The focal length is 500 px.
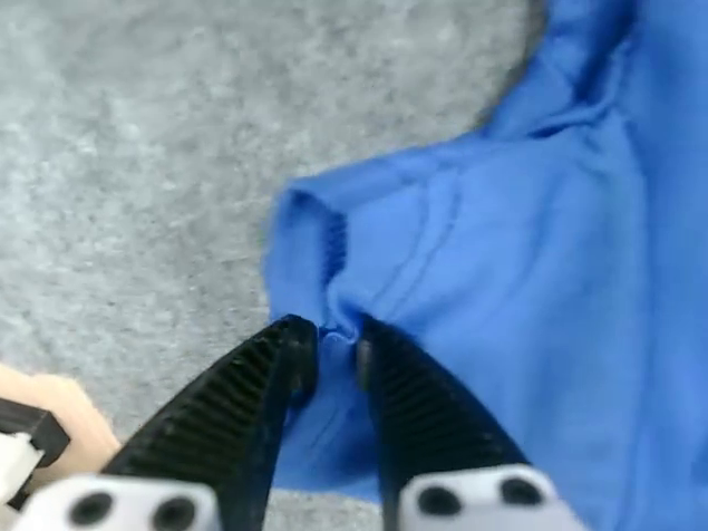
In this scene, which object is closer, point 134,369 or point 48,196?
point 48,196

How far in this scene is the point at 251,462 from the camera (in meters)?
0.087

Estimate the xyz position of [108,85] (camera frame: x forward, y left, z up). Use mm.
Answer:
(92, 45, 33)

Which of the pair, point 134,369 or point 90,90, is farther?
point 134,369

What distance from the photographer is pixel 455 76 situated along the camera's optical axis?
84 millimetres

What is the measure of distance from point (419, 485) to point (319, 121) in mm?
63

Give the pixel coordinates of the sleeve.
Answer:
(332, 238)

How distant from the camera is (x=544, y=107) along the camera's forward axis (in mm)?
84

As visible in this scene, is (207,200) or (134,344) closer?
(207,200)

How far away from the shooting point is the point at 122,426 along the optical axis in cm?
14.6

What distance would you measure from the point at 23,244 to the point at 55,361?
0.037 meters

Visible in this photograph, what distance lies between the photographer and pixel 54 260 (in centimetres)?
11.6

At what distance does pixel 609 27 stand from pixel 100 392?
0.143 m

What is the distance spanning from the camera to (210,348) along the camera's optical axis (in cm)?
12.5

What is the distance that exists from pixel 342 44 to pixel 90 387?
113 millimetres

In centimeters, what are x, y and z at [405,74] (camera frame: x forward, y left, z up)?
(8.5, -0.9, 3.2)

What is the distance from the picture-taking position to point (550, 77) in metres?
0.081

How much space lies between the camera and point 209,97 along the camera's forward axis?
0.299 feet
